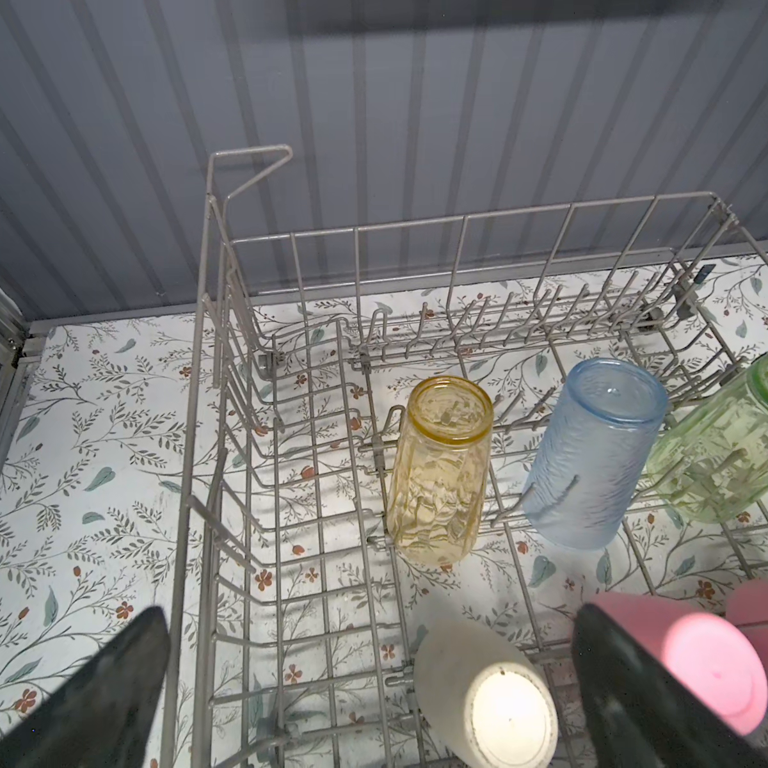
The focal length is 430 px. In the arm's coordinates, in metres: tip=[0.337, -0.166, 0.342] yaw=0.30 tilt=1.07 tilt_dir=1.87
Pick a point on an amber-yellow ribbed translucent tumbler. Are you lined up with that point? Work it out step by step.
Amber-yellow ribbed translucent tumbler: pixel (440, 472)
Where the gripper would land if lowered straight down: (370, 682)
Offset right in the image ≈ 0.049 m
Offset up in the image ≈ 0.111 m
Image right, in the arm's axes = (cos(yaw), sin(yaw)) = (cos(0.30), sin(0.30)) = (0.955, 0.296)
Image up, in the arm's axes = (-sin(yaw), cos(yaw)) = (-0.296, 0.955)
Move = offset right × image right + offset up × image up = 0.049 × (0.955, 0.296) + 0.111 × (-0.296, 0.955) = (0.014, 0.121) m
Target = tip + move = (0.337, -0.166) + (0.014, 0.121) = (0.351, -0.045) m
Distance to move = √(0.014² + 0.121²) = 0.122 m
Lined up (within 0.02 m)? 0.122 ≥ 0.02, so no
